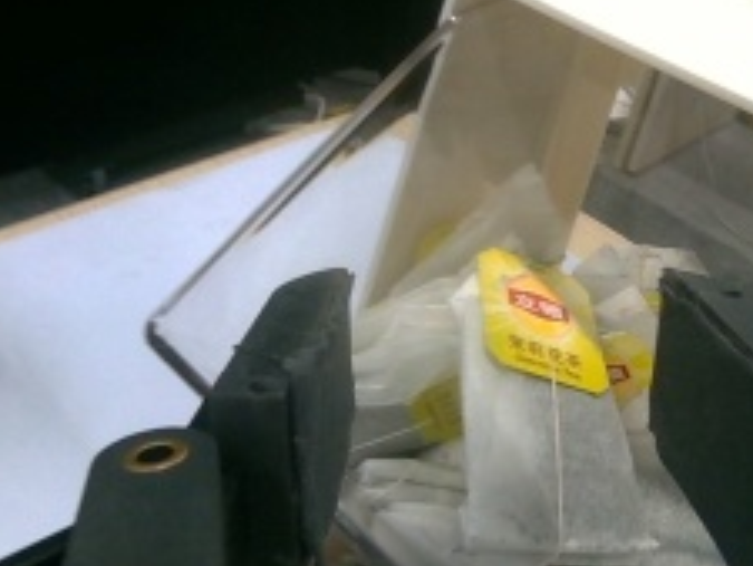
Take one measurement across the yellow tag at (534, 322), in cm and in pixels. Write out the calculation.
Real size ≈ 2.8 cm
Edges: (479, 295), (602, 356)
Apparent size = sqrt((602 - 479)^2 + (356 - 295)^2) = 137 px
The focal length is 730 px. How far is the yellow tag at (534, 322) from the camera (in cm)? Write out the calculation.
Depth = focal length * real size / apparent size = 730 * 2.8 / 137 = 14.9 cm
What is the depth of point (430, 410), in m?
0.153
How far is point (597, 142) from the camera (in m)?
0.217
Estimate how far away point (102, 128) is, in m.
0.995
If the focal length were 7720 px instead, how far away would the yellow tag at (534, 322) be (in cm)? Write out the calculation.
Depth = focal length * real size / apparent size = 7720 * 2.8 / 137 = 157.8 cm
